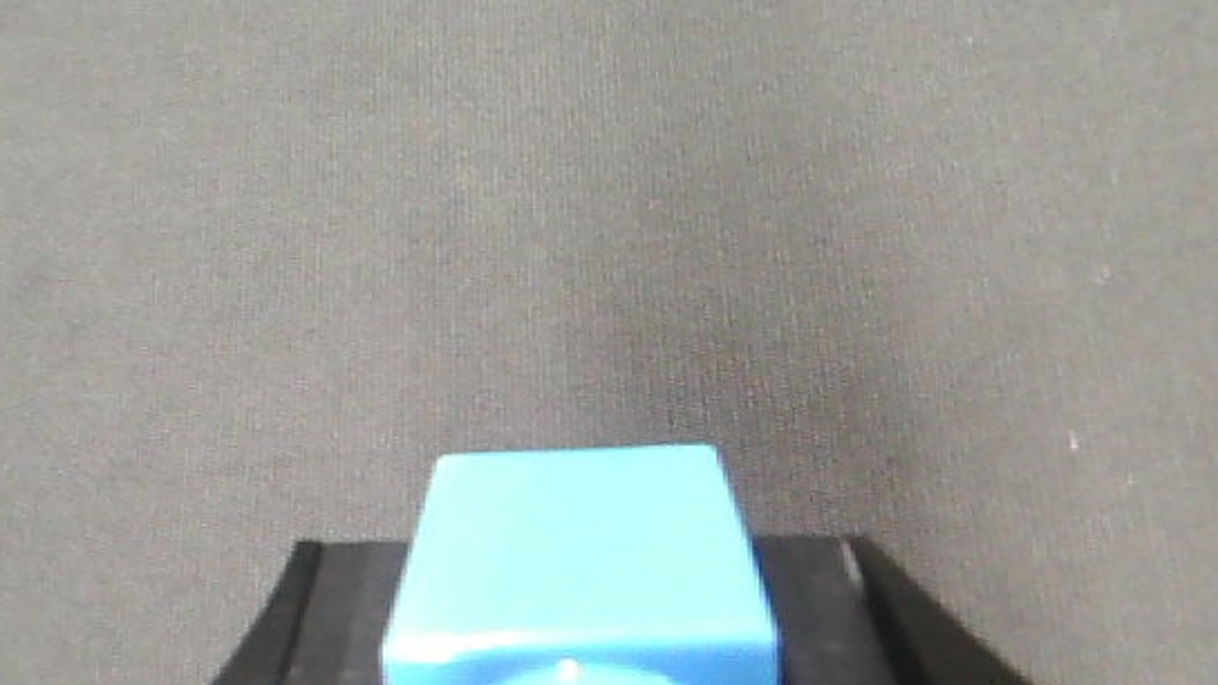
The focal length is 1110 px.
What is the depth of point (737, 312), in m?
0.323
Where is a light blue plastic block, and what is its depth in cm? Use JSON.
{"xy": [585, 677], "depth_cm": 8.3}
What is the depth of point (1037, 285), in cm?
31.2
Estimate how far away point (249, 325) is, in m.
0.347
